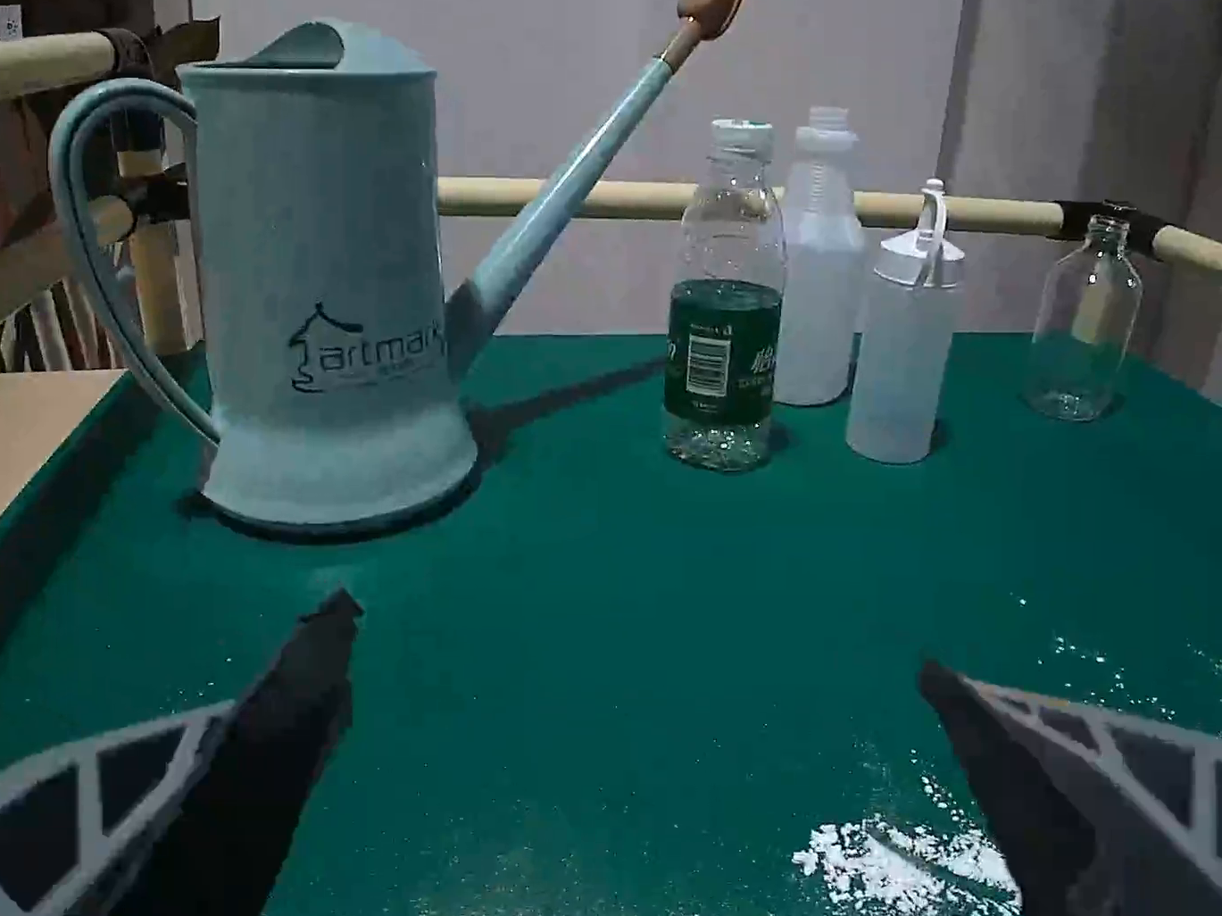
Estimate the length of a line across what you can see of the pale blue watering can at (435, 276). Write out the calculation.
Actual span ≈ 20.6 cm
Opposite edges: (392, 40), (471, 474)
Span in pixels = √((471 − 392)² + (474 − 40)²) = 441 px
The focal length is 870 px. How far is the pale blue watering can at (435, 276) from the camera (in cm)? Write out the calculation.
Distance = focal length × actual span ÷ span in pixels = 870 × 20.6 ÷ 441 = 40.6 cm
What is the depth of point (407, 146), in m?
0.366
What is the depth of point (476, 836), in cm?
26.0
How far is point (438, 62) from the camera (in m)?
1.461
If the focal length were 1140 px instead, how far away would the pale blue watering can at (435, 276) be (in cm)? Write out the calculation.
Distance = focal length × actual span ÷ span in pixels = 1140 × 20.6 ÷ 441 = 53.3 cm
